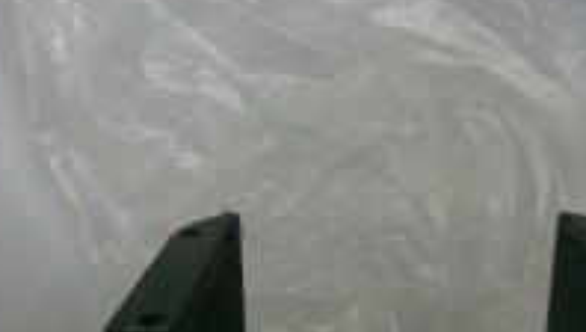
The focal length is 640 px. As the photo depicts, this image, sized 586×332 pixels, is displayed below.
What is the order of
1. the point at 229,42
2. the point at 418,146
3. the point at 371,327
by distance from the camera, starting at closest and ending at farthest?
the point at 371,327
the point at 418,146
the point at 229,42

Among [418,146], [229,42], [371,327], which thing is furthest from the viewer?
[229,42]

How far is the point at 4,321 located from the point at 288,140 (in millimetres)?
87

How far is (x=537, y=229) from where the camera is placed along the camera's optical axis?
0.156 metres

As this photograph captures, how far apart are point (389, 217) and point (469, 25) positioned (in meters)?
0.066

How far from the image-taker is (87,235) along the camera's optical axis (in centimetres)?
17.6

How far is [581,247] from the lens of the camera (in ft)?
0.295

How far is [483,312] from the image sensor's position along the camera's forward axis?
148 mm

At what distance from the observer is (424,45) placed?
0.189 metres

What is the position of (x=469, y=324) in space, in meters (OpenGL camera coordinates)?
(0.042, -0.038, -0.147)

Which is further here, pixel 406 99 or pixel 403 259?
pixel 406 99

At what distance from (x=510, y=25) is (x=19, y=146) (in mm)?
148

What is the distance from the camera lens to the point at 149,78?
0.198 meters

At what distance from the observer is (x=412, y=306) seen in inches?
5.98

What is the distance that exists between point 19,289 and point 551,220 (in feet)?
0.455

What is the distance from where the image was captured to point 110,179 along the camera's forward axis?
183 mm

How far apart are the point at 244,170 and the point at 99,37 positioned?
7.0 centimetres

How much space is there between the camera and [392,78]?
185 mm

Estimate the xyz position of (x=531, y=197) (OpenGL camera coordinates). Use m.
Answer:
(0.061, -0.008, -0.161)

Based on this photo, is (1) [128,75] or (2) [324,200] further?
(1) [128,75]

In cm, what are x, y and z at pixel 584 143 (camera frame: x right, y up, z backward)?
(7.8, 0.6, -16.6)

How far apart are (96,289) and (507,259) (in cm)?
10.5

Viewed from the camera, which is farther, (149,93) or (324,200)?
(149,93)
